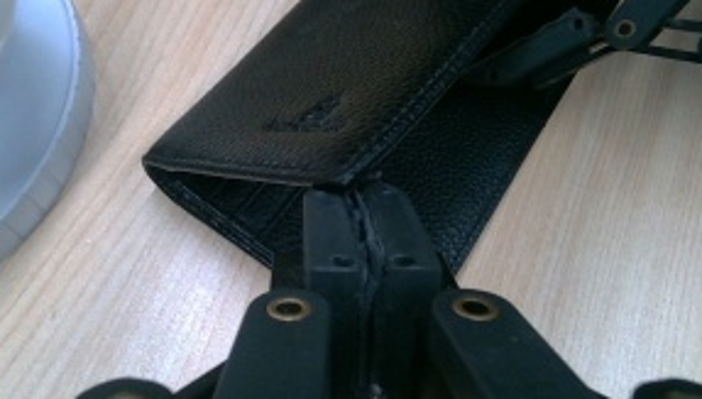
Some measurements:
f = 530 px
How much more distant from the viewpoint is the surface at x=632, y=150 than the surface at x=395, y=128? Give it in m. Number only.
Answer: 0.09
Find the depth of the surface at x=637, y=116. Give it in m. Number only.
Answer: 0.21
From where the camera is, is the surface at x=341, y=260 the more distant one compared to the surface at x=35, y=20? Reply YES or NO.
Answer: NO.
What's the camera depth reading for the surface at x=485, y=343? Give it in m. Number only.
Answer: 0.07
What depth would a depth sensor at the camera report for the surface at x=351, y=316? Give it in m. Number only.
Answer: 0.08
